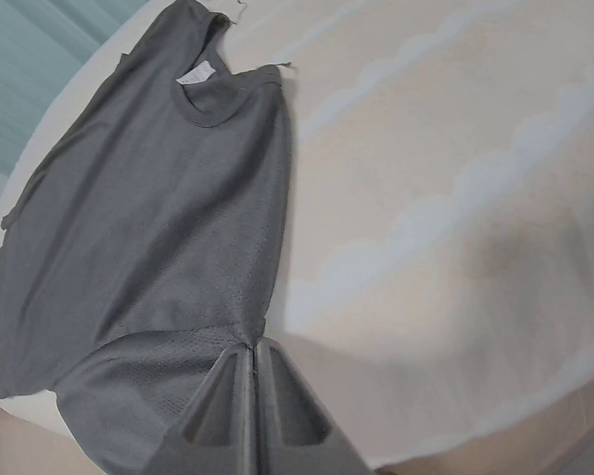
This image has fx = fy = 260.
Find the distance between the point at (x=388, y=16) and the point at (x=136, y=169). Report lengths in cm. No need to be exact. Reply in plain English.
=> approx 22 cm
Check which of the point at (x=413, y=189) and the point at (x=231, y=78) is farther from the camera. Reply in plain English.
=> The point at (x=231, y=78) is deeper.
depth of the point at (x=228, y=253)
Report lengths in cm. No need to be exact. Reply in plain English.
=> Depth: 12 cm.
